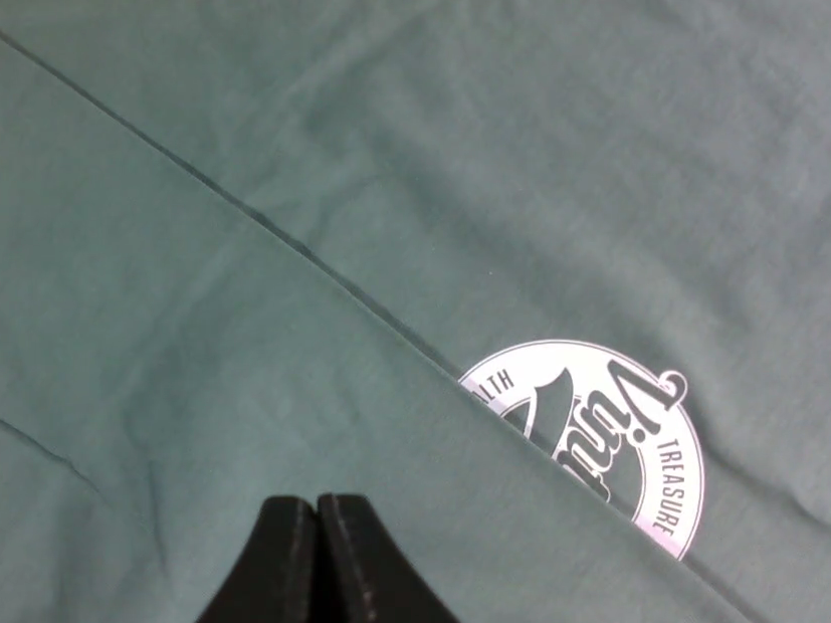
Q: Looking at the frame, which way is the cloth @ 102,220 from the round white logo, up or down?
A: up
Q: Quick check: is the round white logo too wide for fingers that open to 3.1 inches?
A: no
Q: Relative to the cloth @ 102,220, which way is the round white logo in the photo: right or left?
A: right
